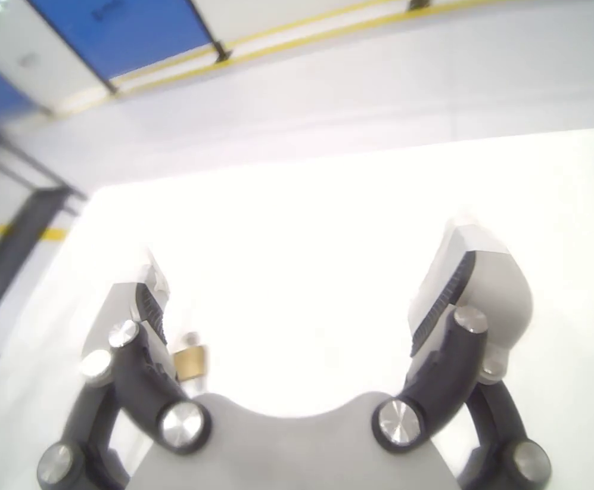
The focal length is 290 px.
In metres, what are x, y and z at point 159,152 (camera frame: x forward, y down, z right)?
(1.916, -0.628, -0.937)

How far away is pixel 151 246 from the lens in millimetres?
470

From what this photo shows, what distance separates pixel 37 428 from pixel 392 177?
0.59 metres

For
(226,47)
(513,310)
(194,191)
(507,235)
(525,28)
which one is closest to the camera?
(513,310)

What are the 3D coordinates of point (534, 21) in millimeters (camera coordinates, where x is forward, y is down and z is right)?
(1193, -1063, 1134)

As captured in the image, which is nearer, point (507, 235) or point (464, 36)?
point (507, 235)

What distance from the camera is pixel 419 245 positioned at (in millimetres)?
304

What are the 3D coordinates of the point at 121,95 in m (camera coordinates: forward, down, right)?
(2.739, -1.490, -1.750)

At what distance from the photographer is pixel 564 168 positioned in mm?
278

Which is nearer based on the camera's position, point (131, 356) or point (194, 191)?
point (131, 356)

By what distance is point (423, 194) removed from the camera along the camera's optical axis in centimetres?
32.9

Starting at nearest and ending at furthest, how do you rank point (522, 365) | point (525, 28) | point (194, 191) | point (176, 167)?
point (522, 365) < point (194, 191) < point (525, 28) < point (176, 167)

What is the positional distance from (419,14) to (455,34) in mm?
335

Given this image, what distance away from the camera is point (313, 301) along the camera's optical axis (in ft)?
1.05

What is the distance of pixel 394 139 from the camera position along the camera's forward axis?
1210 mm

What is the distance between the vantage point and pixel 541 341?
0.742 feet

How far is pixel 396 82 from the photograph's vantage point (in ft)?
4.43

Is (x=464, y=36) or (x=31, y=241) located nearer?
(x=31, y=241)

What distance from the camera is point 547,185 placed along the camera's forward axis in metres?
0.28

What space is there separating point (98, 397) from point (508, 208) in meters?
0.35

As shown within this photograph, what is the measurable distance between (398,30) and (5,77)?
4060 mm

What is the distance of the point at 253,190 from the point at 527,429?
406mm

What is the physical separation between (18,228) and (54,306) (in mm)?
1026
